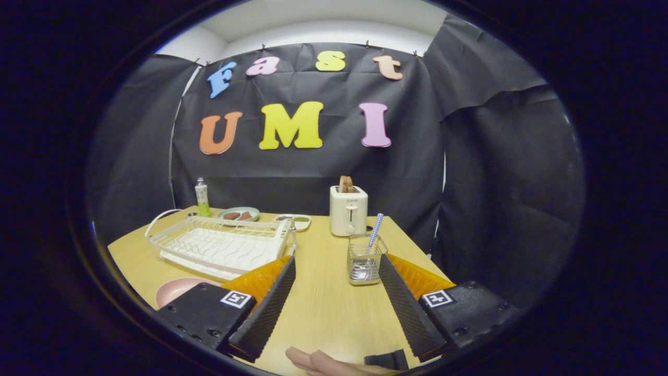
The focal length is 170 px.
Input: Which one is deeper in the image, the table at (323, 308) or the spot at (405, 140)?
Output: the spot at (405, 140)
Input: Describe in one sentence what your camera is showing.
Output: A gripper with black and orange fingers reaches over a light wooden table holding kitchen items such as a dish rack, a toaster and a clear container, with colourful letters spelling 'Fast UMI' on a black curtain behind and a person's hand at the bottom edge.
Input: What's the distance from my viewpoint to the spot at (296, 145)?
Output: 83.6cm
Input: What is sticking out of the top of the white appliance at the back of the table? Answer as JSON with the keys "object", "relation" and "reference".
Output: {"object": "bread slices", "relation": "in", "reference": "toaster"}
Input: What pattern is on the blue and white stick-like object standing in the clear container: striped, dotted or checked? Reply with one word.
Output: Striped
